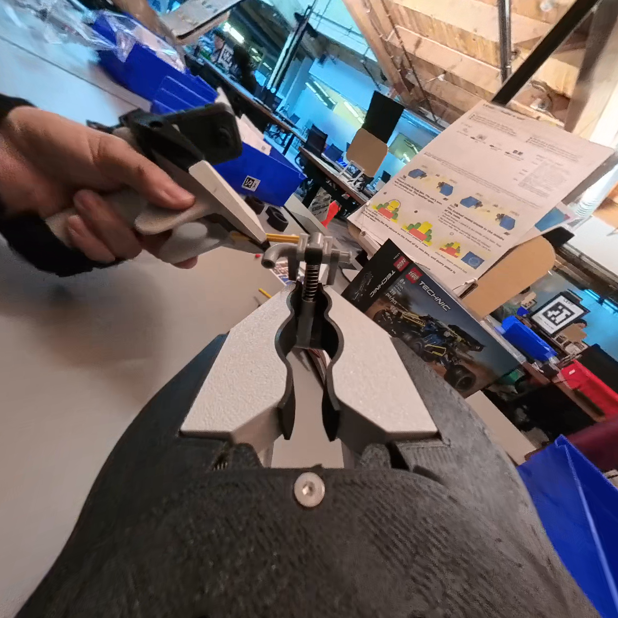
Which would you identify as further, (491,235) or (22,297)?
(491,235)

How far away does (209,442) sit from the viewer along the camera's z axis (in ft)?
0.200

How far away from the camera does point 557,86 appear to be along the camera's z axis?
369.4 centimetres

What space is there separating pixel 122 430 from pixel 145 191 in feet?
0.477

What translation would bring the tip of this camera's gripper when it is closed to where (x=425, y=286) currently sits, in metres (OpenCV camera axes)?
(0.175, -0.020, 0.236)

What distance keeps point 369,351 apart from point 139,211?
181mm

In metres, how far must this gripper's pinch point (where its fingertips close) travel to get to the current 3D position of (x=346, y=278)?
0.474

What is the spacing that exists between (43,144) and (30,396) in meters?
0.145

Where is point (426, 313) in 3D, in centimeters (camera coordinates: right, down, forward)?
(17.3, 0.7, 38.4)

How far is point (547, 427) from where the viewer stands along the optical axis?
5.087 feet

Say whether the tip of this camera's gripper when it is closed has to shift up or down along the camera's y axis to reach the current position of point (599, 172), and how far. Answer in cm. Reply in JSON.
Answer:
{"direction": "up", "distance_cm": 24.0}

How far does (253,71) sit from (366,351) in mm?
4525

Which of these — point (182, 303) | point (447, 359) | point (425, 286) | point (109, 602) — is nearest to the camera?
point (109, 602)

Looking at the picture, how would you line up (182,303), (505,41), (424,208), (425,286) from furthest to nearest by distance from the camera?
(505,41) > (424,208) > (425,286) > (182,303)

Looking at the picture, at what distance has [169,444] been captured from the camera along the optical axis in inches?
2.39

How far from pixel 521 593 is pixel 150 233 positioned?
0.623 feet

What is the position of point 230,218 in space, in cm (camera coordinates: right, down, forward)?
(-4.9, -5.6, 16.1)

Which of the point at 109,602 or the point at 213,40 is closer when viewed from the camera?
the point at 109,602

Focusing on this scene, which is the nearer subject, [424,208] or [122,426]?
[122,426]

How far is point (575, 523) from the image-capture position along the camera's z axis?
0.709 ft

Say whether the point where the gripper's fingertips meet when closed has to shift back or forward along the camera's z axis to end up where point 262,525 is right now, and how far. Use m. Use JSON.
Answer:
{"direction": "back", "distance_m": 0.108}

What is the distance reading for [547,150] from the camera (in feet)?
1.699

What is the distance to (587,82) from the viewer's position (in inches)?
98.30

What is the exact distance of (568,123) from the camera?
121.18 inches

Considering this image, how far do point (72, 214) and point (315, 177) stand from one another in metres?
2.392

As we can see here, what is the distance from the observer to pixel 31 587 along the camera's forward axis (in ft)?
0.344

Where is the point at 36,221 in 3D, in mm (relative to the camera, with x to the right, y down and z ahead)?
(-171, -55, 163)
